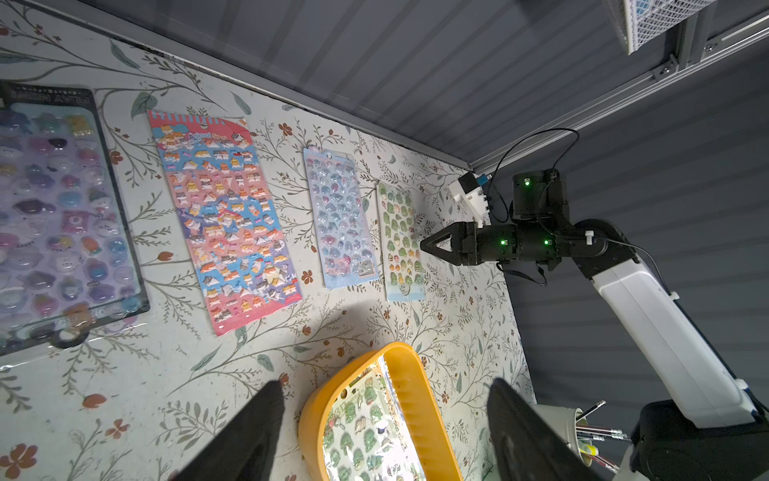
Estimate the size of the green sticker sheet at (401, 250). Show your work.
True size ≈ 19.6 cm
Endpoints: (396, 188), (406, 301)
Size in the image = √((406 − 396)² + (301 − 188)²) = 113 px
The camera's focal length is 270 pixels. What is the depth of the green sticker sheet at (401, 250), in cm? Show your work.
Distance from the camera = focal length × true size / size in the image = 270 × 19.6 / 113 = 46.8 cm
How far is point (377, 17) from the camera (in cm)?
34.3
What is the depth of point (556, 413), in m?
0.570
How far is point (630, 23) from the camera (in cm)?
25.6
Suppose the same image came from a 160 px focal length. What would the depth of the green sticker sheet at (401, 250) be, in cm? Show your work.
Distance from the camera = focal length × true size / size in the image = 160 × 19.6 / 113 = 27.8 cm
